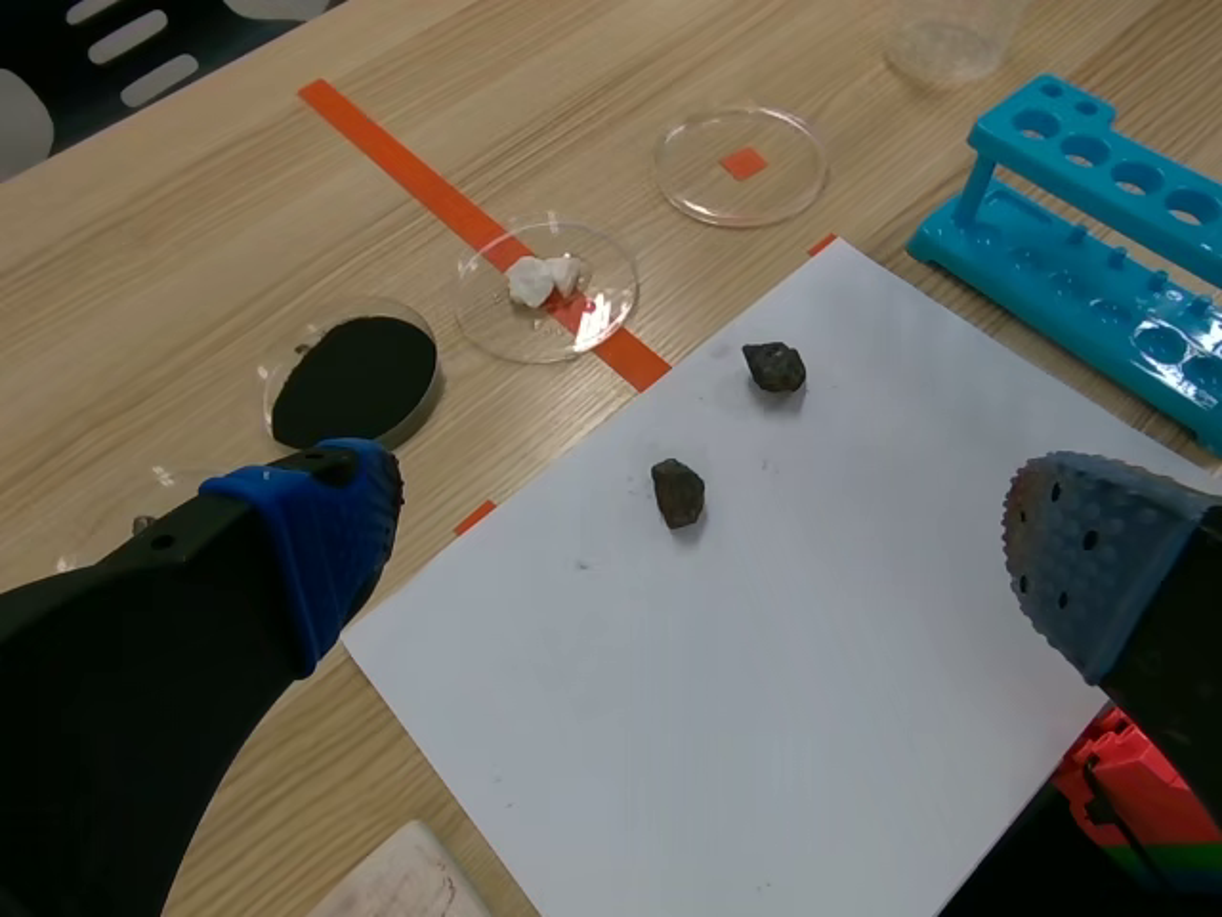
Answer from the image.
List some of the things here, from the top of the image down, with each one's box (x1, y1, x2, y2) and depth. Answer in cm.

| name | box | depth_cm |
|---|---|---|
| black chair | [0, 0, 298, 153] | 84.4 |
| blue test tube rack | [909, 75, 1222, 455] | 32.1 |
| clear petri dish | [655, 105, 827, 227] | 40.7 |
| red plastic object | [720, 147, 768, 181] | 40.8 |
| clear petri dish | [454, 216, 640, 363] | 36.8 |
| white paper sheet | [346, 243, 1209, 917] | 28.2 |
| white chunk | [506, 256, 554, 308] | 36.0 |
| white chunk | [546, 256, 582, 296] | 36.4 |
| black powder | [271, 317, 437, 449] | 35.1 |
| dark rock | [743, 342, 806, 394] | 32.4 |
| dark rock | [651, 458, 705, 529] | 29.7 |
| clear petri dish | [53, 466, 225, 573] | 32.5 |
| red plastic object | [1052, 709, 1222, 846] | 22.6 |

